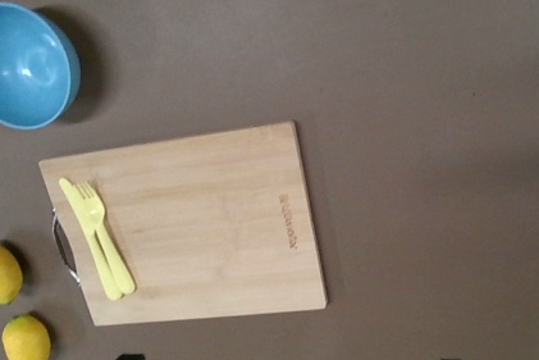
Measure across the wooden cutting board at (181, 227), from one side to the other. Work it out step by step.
Actual size ≈ 23.4 cm
Edge pixels: (169, 141), (195, 316)
Size in pixels = √((195 − 169)² + (316 − 141)²) = 177 px
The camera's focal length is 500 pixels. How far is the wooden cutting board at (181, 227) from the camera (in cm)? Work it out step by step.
Depth = focal length × actual size ÷ size in pixels = 500 × 23.4 ÷ 177 = 66.1 cm
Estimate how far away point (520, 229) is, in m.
0.578
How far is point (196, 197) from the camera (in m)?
0.604
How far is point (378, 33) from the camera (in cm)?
53.2
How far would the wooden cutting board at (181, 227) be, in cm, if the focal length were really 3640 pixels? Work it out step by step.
Depth = focal length × actual size ÷ size in pixels = 3640 × 23.4 ÷ 177 = 481.2 cm
